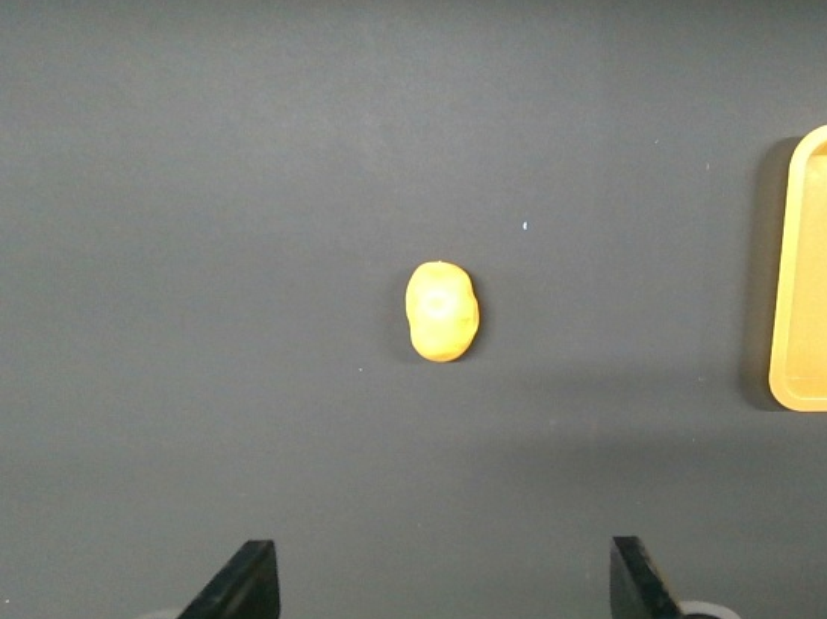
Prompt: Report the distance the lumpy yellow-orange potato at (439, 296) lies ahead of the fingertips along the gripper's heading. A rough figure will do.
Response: Roughly 0.37 m.

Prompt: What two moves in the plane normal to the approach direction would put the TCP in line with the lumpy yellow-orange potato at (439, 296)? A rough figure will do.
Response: Shift 0.03 m to the left and 0.09 m up.

